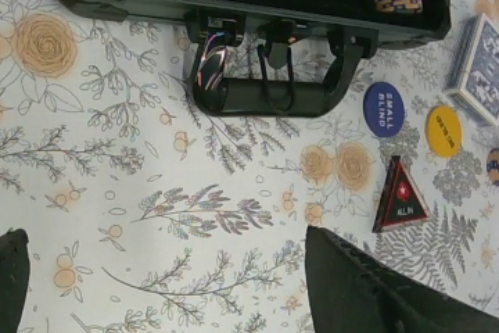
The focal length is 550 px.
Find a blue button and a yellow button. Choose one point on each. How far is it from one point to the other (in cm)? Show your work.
Blue button: pixel (383, 104), depth ≈ 46.0 cm
Yellow button: pixel (442, 129), depth ≈ 50.0 cm
Offset in the image plane ≈ 7.3 cm
Depth offset = 50.0 − 46.0 = 4.0 cm
Straight-line distance = √(offset in the image plane² + depth offset²) = √(7.3² + 4.0²) = 8.3 cm
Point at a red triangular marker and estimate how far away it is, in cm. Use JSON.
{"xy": [402, 206], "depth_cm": 46.0}
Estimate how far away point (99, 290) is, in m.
0.333
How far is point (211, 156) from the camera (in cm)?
37.8
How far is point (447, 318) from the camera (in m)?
0.084
